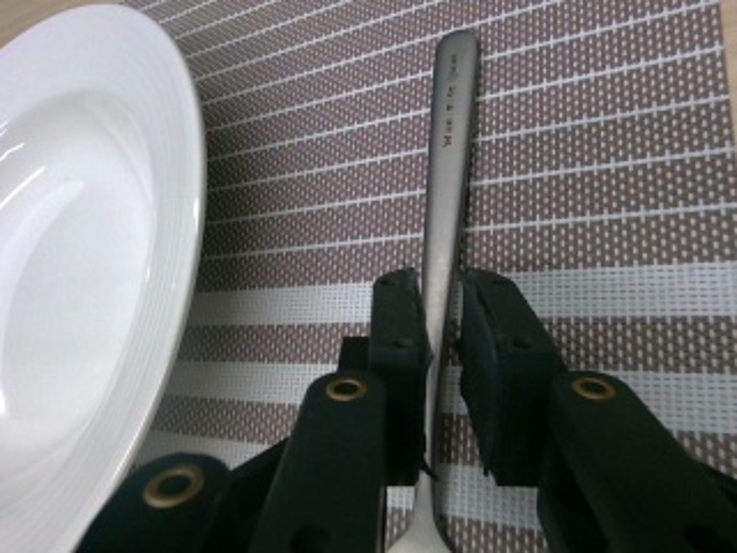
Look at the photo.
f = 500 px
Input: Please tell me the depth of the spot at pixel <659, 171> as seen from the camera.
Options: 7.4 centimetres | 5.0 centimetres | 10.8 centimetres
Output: 10.8 centimetres
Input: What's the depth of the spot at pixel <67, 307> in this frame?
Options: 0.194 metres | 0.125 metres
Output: 0.194 metres
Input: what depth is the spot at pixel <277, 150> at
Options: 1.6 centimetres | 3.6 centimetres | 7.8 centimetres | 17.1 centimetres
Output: 17.1 centimetres
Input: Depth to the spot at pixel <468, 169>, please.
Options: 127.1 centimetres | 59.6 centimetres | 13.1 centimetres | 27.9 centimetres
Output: 13.1 centimetres
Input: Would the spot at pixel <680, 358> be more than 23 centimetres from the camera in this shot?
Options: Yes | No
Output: No
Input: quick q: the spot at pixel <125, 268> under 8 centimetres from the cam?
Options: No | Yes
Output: No
